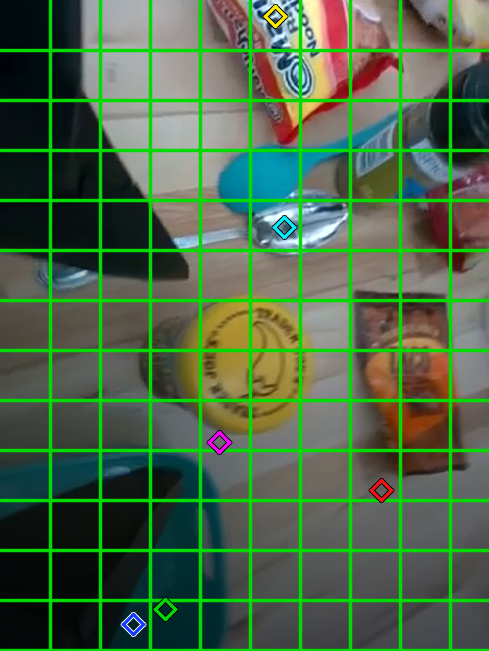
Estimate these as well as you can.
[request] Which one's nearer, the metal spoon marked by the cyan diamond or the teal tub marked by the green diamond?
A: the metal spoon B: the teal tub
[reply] B
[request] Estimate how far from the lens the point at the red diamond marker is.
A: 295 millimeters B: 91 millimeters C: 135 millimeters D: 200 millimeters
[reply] A
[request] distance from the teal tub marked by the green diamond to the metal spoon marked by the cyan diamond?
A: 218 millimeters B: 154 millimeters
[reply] A
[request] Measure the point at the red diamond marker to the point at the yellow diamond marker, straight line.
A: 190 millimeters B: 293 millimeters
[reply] B
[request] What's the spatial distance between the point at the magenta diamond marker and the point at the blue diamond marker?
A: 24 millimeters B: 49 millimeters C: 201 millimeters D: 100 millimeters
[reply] D
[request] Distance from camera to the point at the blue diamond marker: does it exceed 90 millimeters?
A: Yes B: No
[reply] A
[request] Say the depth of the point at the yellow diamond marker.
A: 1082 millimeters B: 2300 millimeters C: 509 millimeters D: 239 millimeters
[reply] D
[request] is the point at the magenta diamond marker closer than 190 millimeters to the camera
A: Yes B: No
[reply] B
